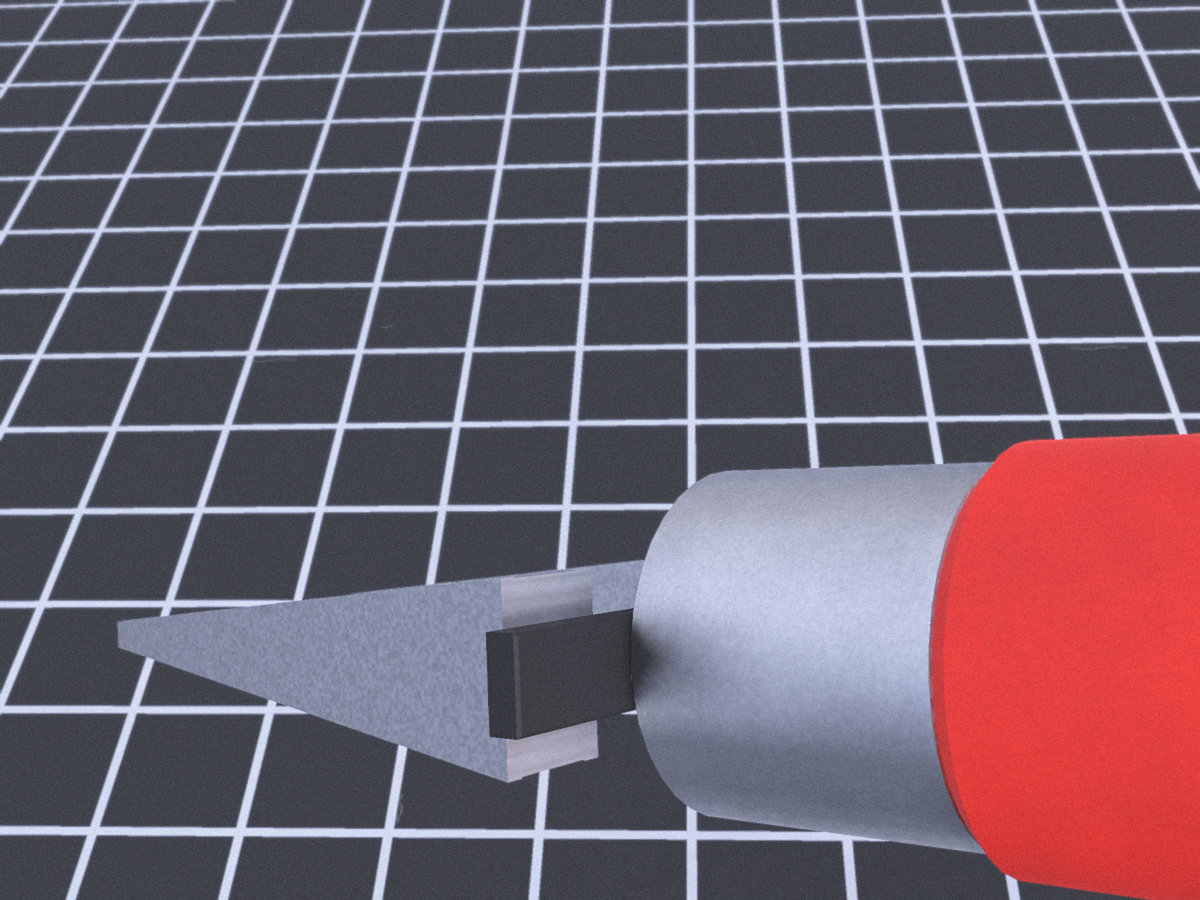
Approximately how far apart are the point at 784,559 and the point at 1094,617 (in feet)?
0.15

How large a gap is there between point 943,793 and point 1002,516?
38 millimetres

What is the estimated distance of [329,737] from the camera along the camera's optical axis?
552 millimetres

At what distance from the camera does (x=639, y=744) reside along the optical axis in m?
0.54

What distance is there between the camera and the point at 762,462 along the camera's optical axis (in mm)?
645

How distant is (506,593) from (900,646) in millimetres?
55

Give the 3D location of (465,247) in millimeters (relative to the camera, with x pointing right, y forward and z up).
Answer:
(-69, 772, 104)

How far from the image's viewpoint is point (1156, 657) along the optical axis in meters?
0.17

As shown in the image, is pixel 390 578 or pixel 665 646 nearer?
pixel 665 646

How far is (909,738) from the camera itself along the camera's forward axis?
0.20m

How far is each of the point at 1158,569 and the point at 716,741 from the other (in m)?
0.07

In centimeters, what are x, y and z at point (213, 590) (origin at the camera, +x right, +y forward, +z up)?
(-15.6, 60.8, -5.7)

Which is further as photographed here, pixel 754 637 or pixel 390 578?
pixel 390 578

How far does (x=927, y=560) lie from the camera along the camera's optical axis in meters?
0.20

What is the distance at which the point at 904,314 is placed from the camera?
71.3 cm

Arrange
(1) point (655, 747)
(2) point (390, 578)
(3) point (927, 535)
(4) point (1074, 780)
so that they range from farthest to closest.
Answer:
1. (2) point (390, 578)
2. (1) point (655, 747)
3. (3) point (927, 535)
4. (4) point (1074, 780)

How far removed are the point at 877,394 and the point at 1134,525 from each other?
495 mm

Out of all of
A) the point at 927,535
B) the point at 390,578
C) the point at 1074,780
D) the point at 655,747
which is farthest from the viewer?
the point at 390,578

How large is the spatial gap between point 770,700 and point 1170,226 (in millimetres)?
619

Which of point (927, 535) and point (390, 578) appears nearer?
point (927, 535)

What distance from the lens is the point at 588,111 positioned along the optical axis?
863 millimetres

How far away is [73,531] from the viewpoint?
25.10 inches

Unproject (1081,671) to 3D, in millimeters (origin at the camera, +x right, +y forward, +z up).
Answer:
(57, 179, -26)
